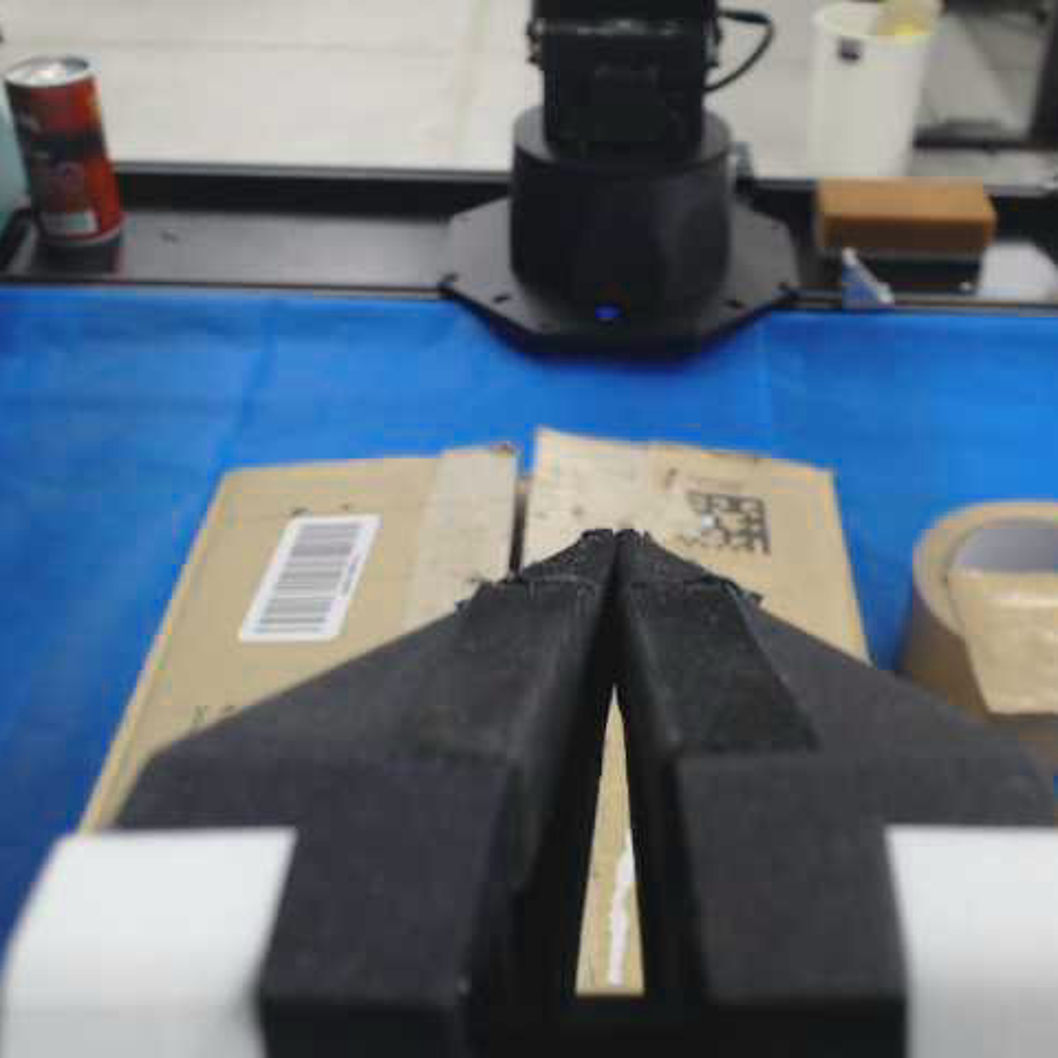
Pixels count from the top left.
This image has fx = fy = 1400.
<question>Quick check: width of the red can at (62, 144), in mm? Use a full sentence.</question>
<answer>The real-world width of the red can at (62, 144) is close to 49 mm.</answer>
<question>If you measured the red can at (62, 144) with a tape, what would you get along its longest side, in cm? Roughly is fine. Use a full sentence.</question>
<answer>The real-world length of the red can at (62, 144) comes to approximately 12 cm.</answer>
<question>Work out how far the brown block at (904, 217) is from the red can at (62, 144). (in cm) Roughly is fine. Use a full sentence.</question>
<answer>The straight-line distance between the brown block at (904, 217) and the red can at (62, 144) is 54 cm.</answer>
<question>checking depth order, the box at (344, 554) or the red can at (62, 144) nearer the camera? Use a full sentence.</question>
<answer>The nearer to the camera, of the box at (344, 554) and the red can at (62, 144), is the box.</answer>
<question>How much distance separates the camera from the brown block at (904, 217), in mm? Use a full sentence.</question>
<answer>The distance between the lens and the brown block at (904, 217) is 906 mm.</answer>
